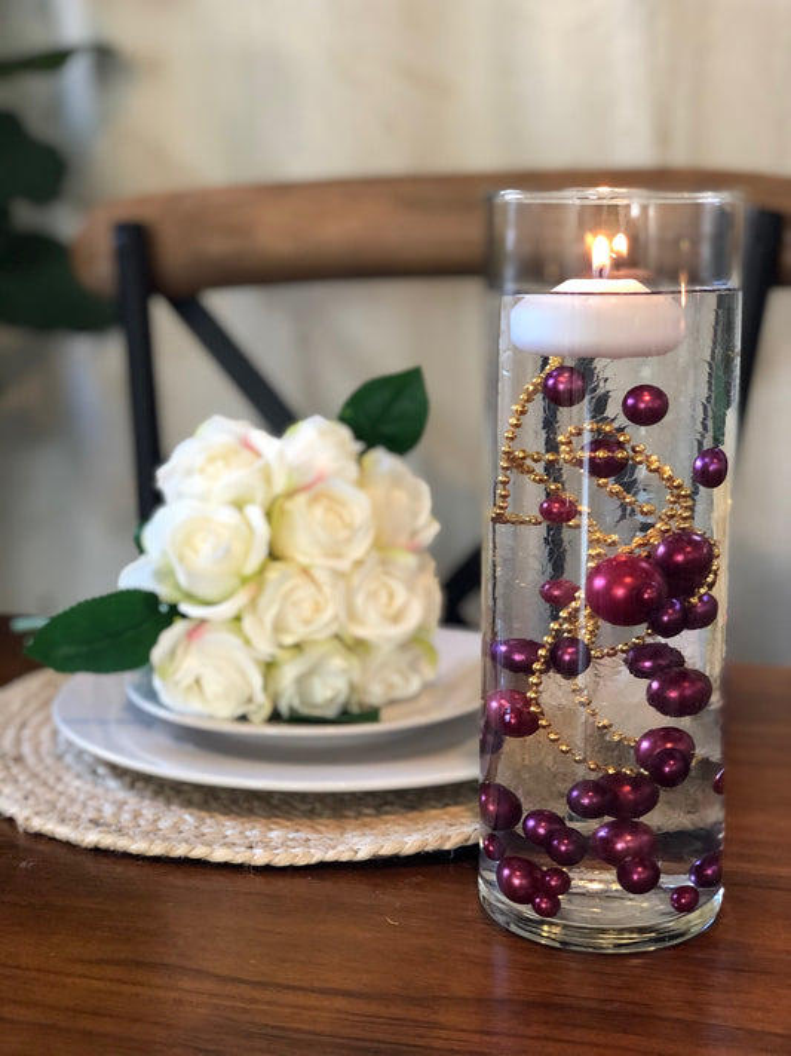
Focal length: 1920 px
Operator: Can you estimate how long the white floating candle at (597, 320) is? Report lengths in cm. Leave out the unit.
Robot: 7.0
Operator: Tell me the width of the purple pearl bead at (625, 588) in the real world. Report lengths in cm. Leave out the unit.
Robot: 2.9
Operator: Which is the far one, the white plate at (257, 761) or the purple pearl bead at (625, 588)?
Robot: white plate
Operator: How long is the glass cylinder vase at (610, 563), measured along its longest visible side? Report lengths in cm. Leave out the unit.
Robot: 31.7
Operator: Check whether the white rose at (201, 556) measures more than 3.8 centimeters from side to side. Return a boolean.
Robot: true
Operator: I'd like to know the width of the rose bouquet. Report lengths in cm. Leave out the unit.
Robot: 17.2
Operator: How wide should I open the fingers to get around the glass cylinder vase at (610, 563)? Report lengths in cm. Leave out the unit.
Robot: 10.0
